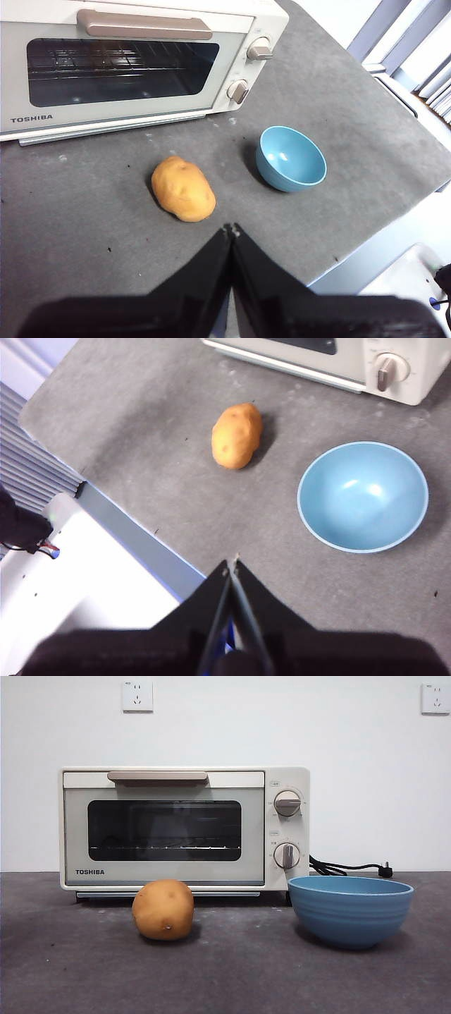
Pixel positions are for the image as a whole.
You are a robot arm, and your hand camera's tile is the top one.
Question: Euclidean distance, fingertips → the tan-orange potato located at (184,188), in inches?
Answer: 10.9

